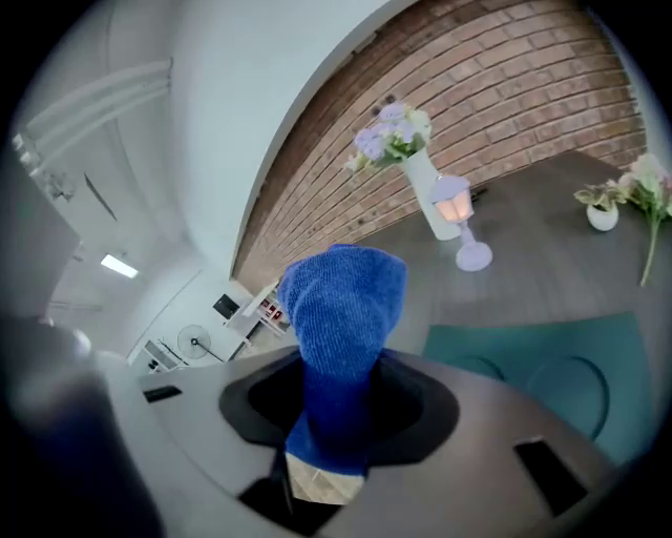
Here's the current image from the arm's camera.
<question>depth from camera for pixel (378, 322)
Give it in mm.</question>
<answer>Around 94 millimeters.</answer>
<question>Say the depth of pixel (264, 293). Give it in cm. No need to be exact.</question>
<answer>Around 220 centimeters.</answer>
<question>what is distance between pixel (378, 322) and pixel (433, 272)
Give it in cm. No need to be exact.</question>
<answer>Around 31 centimeters.</answer>
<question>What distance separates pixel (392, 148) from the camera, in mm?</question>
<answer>Around 250 millimeters.</answer>
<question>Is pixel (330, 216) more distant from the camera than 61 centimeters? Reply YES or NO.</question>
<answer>YES.</answer>
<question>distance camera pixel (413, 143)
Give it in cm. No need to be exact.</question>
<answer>Around 25 centimeters.</answer>
